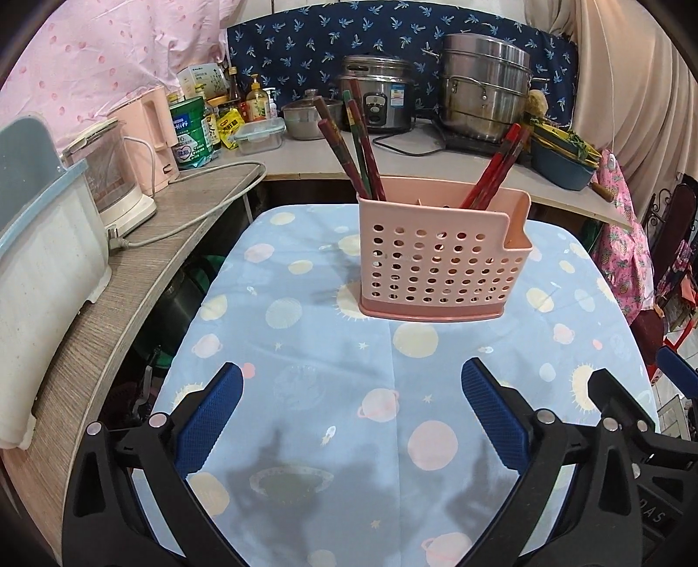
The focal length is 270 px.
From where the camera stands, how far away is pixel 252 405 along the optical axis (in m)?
0.234

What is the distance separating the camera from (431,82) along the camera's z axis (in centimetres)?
79.5

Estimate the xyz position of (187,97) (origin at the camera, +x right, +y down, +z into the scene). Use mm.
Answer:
(-588, -671, 661)

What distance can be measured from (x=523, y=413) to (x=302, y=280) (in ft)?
1.038

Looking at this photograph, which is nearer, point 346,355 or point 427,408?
point 427,408

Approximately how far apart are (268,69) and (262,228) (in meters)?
0.880

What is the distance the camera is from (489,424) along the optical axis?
79 mm

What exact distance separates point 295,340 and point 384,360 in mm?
100

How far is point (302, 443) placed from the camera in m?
0.209

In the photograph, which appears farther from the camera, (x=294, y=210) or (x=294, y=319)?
(x=294, y=210)

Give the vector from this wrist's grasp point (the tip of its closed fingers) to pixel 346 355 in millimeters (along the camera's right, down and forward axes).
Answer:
(-4, 41, 143)

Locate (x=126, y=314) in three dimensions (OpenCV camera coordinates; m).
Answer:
(-0.266, 0.038, 0.236)

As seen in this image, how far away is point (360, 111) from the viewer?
0.208 m

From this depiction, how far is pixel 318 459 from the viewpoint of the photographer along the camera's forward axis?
0.199 metres

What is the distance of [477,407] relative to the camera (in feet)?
0.297

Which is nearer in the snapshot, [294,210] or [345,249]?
[345,249]

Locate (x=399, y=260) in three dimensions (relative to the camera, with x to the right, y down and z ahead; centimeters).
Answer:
(4.7, -2.1, 25.1)

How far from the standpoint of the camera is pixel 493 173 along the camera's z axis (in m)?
0.223

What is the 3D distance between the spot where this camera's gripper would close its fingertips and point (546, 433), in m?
0.097

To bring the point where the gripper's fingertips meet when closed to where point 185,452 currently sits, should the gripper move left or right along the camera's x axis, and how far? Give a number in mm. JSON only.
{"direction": "left", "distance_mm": 49}

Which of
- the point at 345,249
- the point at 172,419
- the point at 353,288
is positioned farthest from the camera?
the point at 345,249

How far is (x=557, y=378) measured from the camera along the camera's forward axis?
227 mm

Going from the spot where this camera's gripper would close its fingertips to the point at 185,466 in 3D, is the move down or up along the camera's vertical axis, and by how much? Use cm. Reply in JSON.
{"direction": "down", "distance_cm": 2.0}

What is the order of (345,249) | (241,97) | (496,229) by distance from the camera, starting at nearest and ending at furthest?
(496,229) < (345,249) < (241,97)

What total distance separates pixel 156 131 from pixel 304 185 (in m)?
0.377

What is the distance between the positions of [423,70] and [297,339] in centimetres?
104.4

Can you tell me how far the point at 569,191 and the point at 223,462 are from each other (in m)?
0.921
